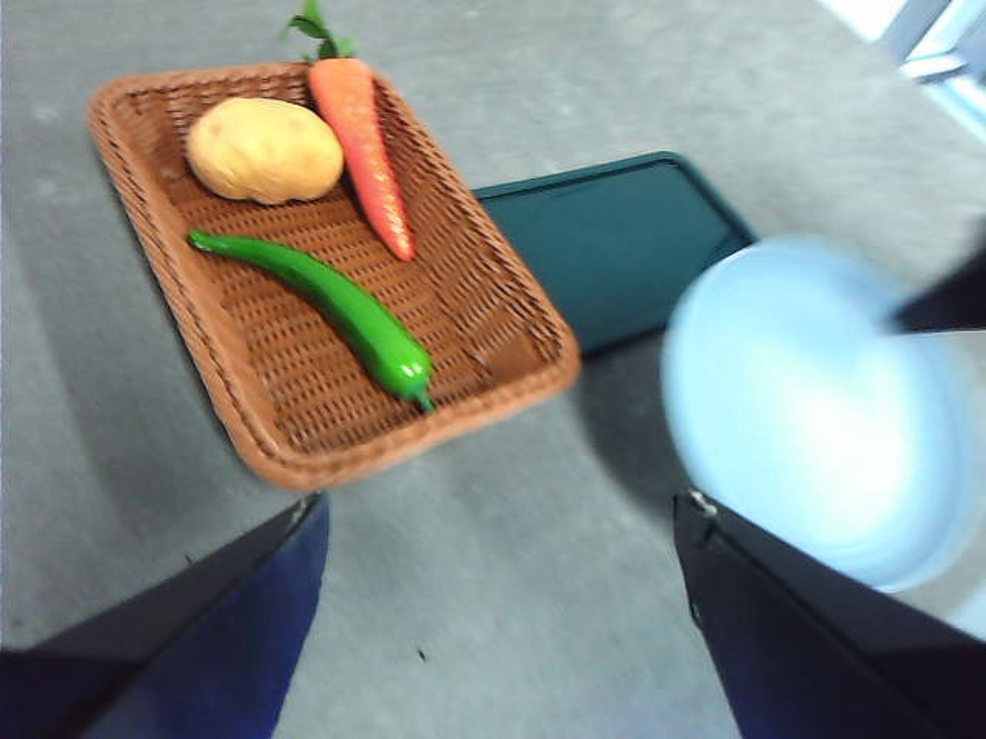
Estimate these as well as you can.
* **range to the carrot near (341, 80) from gripper tips:** 401 millimetres
* **TCP advance needed to reach the green pepper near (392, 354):** 251 millimetres
* **lateral correction for the green pepper:** 62 millimetres left
* **the dark green tray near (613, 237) ahead of fingertips along the gripper's pointing direction:** 439 millimetres
* **the brown wicker basket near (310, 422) side relative to gripper (left/right):** left
* **TCP advance needed to reach the brown wicker basket:** 234 millimetres
